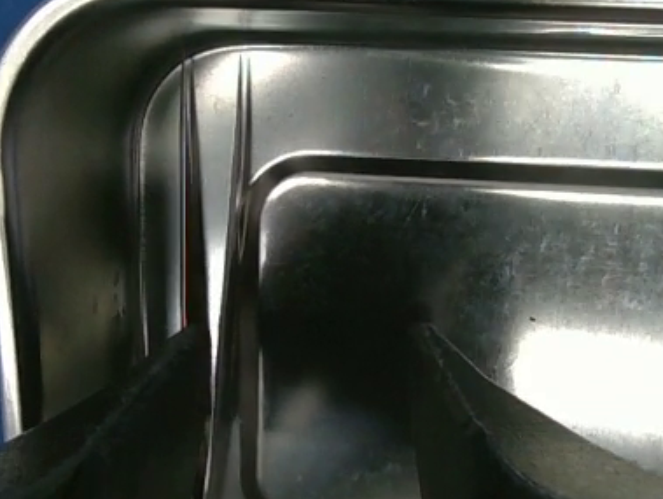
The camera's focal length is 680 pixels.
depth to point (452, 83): 141mm.
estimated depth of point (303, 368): 160mm.
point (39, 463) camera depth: 81mm.
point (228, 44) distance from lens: 143mm.
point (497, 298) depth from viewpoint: 150mm.
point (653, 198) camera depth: 141mm.
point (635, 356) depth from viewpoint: 149mm.
